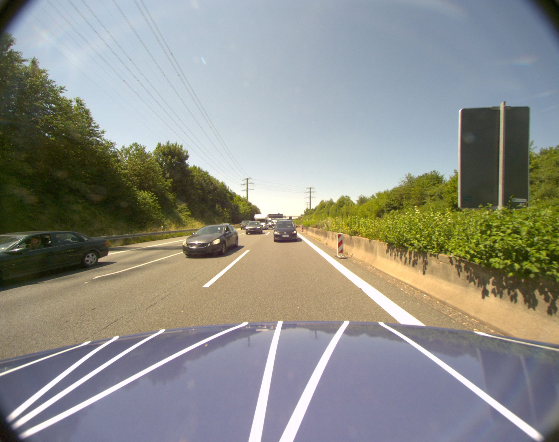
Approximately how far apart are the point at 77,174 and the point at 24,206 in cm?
552

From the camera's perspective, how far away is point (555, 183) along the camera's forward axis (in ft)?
67.6

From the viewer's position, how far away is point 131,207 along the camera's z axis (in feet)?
76.2

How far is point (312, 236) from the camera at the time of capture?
59.0 feet

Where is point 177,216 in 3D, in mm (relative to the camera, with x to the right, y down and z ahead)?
(-17271, -1061, 32958)

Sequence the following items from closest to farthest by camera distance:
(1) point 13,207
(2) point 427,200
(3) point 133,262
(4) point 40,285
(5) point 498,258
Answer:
(5) point 498,258
(4) point 40,285
(3) point 133,262
(1) point 13,207
(2) point 427,200

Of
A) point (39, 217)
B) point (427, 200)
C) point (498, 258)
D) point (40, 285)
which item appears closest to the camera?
point (498, 258)

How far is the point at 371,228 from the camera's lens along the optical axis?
6837 millimetres

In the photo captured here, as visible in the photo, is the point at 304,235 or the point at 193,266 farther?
the point at 304,235

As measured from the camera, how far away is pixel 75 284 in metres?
5.69

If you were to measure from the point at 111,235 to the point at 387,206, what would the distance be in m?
52.4

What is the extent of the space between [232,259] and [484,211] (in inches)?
320

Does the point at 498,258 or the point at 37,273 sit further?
the point at 37,273

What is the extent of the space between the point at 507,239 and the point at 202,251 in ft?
28.6

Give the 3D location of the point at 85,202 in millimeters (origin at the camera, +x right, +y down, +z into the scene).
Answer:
(-19862, -2051, 19988)

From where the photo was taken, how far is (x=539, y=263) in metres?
2.18

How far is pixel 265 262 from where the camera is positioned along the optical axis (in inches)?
316

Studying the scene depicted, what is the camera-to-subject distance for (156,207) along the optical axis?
85.3ft

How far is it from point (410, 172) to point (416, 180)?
3.53 m

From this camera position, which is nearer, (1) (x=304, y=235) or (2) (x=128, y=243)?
(2) (x=128, y=243)

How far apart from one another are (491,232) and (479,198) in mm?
1484

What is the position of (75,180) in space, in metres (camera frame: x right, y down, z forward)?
(-17.69, -3.65, 16.92)

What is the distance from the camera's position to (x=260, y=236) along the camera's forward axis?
22012 mm
